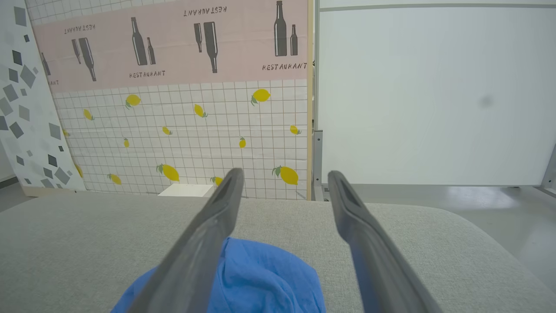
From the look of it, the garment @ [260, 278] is 20 centimeters from the camera.
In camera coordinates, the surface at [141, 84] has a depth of 94 centimeters.
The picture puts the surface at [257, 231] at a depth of 37 centimeters.
